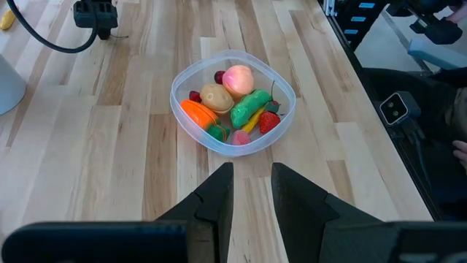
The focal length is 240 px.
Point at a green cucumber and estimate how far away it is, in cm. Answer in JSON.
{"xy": [246, 109], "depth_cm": 35.0}
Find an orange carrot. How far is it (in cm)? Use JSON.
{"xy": [197, 115], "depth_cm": 33.8}
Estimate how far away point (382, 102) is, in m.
0.43
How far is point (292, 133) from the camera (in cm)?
39.3
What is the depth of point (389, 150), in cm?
40.0
